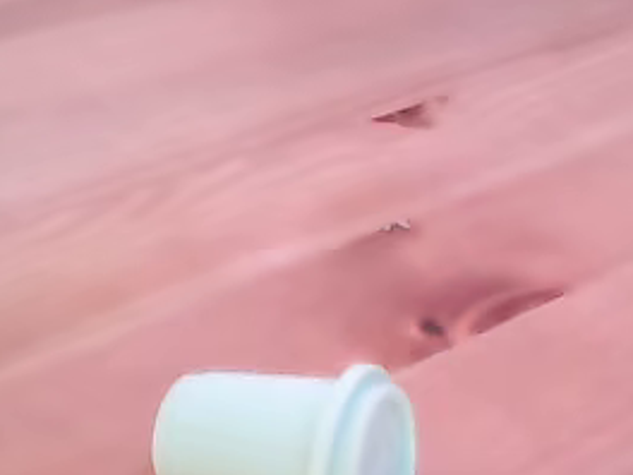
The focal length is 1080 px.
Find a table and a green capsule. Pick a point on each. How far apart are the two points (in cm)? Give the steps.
Table: at (5, 149), depth: about 29.7 cm
Green capsule: at (293, 459), depth: about 19.2 cm
Offset in the image plane: about 11.9 cm
Depth offset = 29.7 - 19.2 = 10.5 cm
Straight-line distance = sqrt(offset in the image plane^2 + depth offset^2) = sqrt(11.9^2 + 10.5^2) = 15.9 cm
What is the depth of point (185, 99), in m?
0.322
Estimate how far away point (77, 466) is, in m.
0.221
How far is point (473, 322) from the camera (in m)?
0.261
